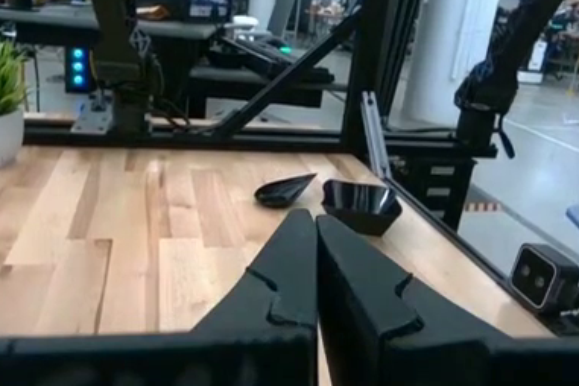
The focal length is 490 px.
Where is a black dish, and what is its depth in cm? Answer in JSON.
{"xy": [363, 205], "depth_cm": 57.7}
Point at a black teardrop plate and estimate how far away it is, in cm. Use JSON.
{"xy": [278, 192], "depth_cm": 62.2}
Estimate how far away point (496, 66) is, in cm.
80.0
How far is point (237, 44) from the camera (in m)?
1.20
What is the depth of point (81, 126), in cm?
74.6
